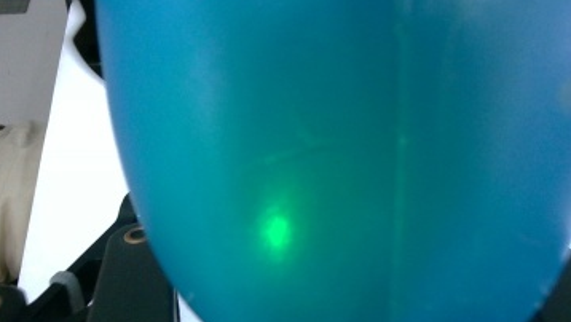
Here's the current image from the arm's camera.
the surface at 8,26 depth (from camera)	0.89 metres
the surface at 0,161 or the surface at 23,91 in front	the surface at 0,161
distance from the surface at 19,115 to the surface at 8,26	0.29 metres
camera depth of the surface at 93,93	0.23 metres
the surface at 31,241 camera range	0.19 metres
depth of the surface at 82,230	0.20 metres
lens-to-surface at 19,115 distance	0.79 metres
